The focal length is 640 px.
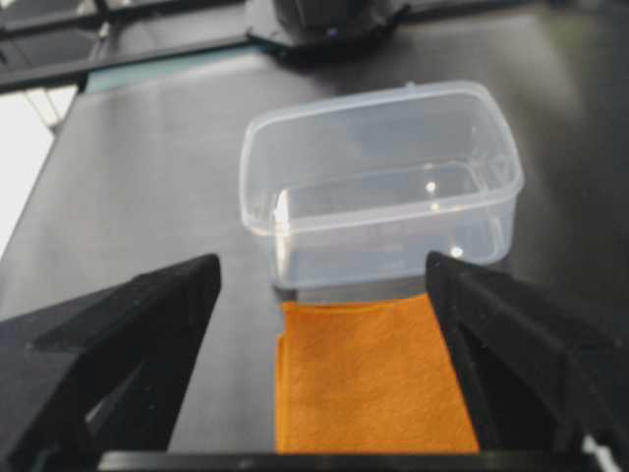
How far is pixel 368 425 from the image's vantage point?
347 millimetres

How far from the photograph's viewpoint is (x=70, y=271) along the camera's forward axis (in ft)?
1.480

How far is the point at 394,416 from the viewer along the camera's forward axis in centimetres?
34.9

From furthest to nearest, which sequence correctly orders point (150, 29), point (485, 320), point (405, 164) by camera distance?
point (150, 29)
point (405, 164)
point (485, 320)

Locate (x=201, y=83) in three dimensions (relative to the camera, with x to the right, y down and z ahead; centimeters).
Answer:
(-10.2, -15.2, 59.7)

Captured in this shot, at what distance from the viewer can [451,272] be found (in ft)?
0.436

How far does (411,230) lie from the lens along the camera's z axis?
0.382 meters

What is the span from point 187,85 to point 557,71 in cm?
33.1

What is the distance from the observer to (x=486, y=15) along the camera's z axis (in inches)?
24.29

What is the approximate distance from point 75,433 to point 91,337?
14mm

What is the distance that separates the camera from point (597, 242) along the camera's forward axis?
0.417 metres

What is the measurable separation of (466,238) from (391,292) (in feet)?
0.189

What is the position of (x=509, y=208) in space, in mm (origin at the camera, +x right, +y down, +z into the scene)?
(117, -21, 375)

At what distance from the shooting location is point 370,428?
34.6 cm

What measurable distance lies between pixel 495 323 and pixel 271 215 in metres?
0.359

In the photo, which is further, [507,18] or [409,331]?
[507,18]

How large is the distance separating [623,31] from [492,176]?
26.0cm

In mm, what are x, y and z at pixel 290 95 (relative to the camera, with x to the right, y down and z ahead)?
(-18, -133, 568)

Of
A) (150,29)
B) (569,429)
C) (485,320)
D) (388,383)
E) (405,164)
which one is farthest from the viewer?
(150,29)

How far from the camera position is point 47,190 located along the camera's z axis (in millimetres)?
517

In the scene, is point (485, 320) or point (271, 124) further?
point (271, 124)

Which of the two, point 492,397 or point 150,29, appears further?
point 150,29

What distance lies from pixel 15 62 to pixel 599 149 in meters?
0.603
